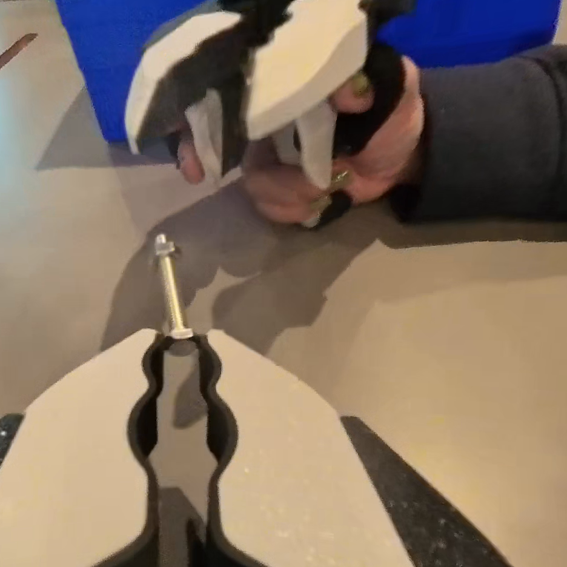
Relative to the camera, point (x=509, y=152) is deeper than the smooth grey table seen at (x=481, y=417) by 8.0 centimetres.
The direct distance between the smooth grey table seen at (x=481, y=417) and point (x=420, y=286) works out to 7.5 centimetres.
The distance from point (x=406, y=504) to point (x=509, y=152) is 23.2 centimetres.
Of point (x=406, y=504) and point (x=548, y=382), the more distant from the viewpoint is point (x=548, y=382).
From where the picture was taken, point (x=297, y=452) is about 8.5 centimetres away.
The depth of point (x=264, y=100) is 14.7 centimetres.
Point (x=420, y=286) lies at roughly 25.2 centimetres from the camera.
The vector from point (x=548, y=382) to point (x=264, y=100) has a length of 15.1 centimetres.
